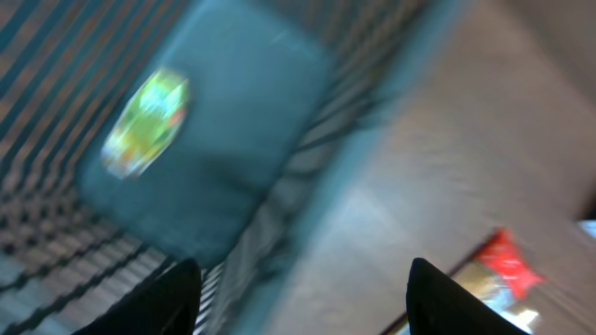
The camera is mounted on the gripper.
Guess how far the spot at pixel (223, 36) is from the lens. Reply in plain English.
The spot at pixel (223, 36) sits 44.1cm from the camera.

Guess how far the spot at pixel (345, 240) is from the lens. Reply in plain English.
The spot at pixel (345, 240) sits 46.6cm from the camera.

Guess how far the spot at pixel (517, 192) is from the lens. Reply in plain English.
The spot at pixel (517, 192) sits 49.9cm from the camera.

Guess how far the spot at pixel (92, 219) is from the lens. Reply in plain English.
The spot at pixel (92, 219) sits 38.6cm from the camera.

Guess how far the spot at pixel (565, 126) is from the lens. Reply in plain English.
The spot at pixel (565, 126) sits 51.7cm from the camera.

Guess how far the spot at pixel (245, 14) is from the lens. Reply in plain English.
The spot at pixel (245, 14) sits 44.3cm from the camera.

